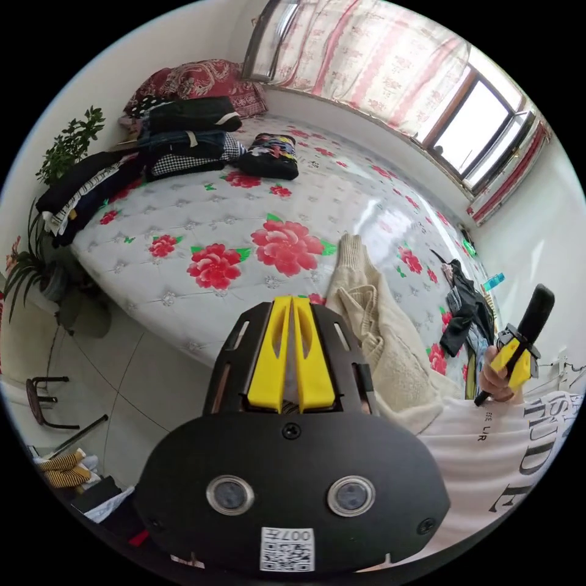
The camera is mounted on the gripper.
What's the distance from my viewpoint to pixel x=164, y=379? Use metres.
I'd say 0.829 metres.

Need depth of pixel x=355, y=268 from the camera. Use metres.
It's roughly 0.477 metres from the lens.

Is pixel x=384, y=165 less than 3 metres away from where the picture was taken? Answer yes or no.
yes

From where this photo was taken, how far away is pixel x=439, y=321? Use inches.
21.5 inches.

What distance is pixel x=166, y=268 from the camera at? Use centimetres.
Looks like 34.3 centimetres.

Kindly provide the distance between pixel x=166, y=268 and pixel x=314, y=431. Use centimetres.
approx 44.8 centimetres

